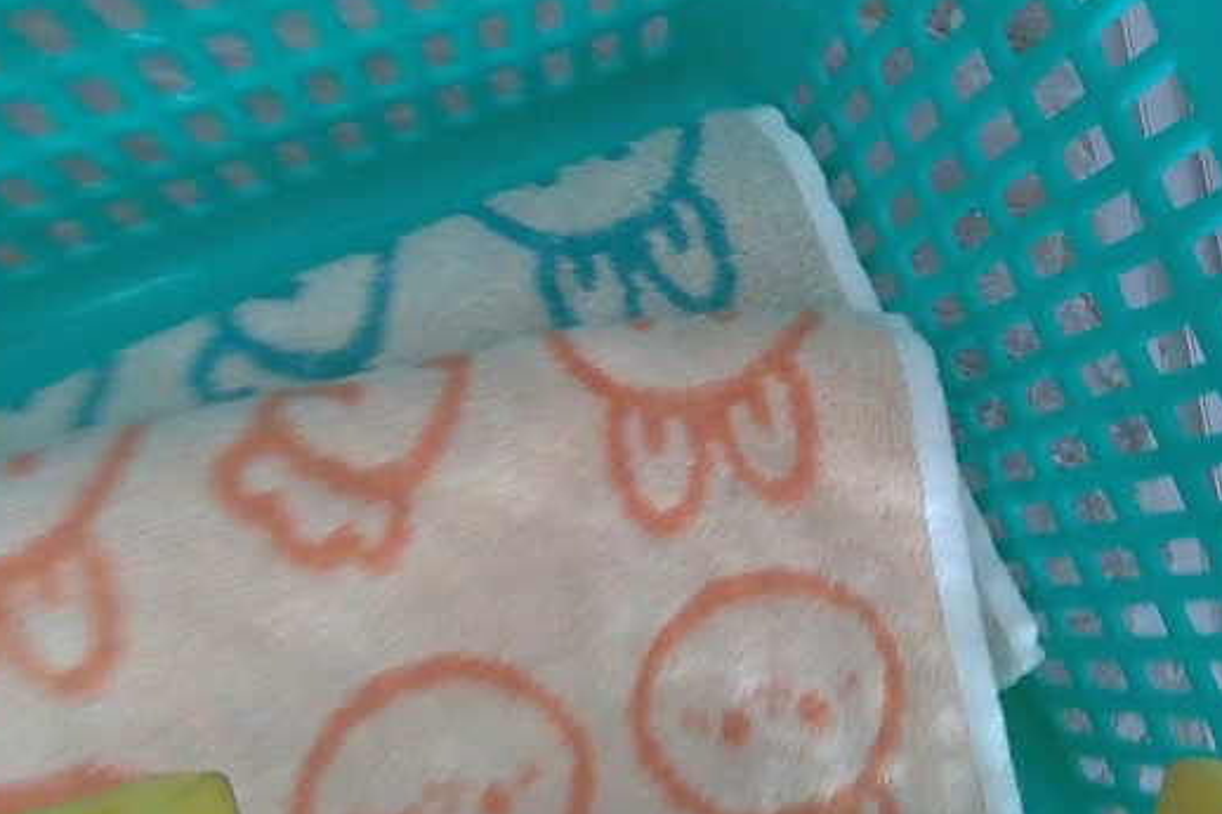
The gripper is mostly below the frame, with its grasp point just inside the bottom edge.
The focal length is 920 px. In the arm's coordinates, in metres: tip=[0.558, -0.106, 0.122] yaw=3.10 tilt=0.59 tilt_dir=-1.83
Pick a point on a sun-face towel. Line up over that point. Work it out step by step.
Sun-face towel: at (569, 645)
Going straight down, the gripper lands at: (644, 721)
Gap right in the picture ≈ -0.013 m
Gap up in the picture ≈ 0.013 m
Picture right, in the arm's axes = (cos(yaw), sin(yaw)) = (cos(3.10), sin(3.10)) = (-0.999, 0.042)
Picture up, in the arm's axes = (-sin(yaw), cos(yaw)) = (-0.042, -0.999)
Move = gap right * picture right + gap up * picture up = -0.013 * (-0.999, 0.042) + 0.013 * (-0.042, -0.999) = (0.012, -0.014) m
New position = tip + move = (0.558, -0.106) + (0.012, -0.014) = (0.570, -0.120) m
Distance to move = sqrt(0.012^2 + (-0.014)^2) = 0.018 m
Lined up already (within 0.02 m)? 0.018 < 0.02, so yes
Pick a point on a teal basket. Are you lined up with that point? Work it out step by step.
Teal basket: at (201, 97)
Going straight down, the gripper lands at: (644, 721)
Gap right in the picture ≈ -0.072 m
Gap up in the picture ≈ 0.104 m
Picture right, in the arm's axes = (cos(yaw), sin(yaw)) = (cos(3.10), sin(3.10)) = (-0.999, 0.042)
Picture up, in the arm's axes = (-sin(yaw), cos(yaw)) = (-0.042, -0.999)
Move = gap right * picture right + gap up * picture up = -0.072 * (-0.999, 0.042) + 0.104 * (-0.042, -0.999) = (0.068, -0.107) m
New position = tip + move = (0.558, -0.106) + (0.068, -0.107) = (0.626, -0.213) m
Distance to move = sqrt(0.068^2 + (-0.107)^2) = 0.127 m
Lined up (within 0.02 m)? 0.127 >= 0.02, so no
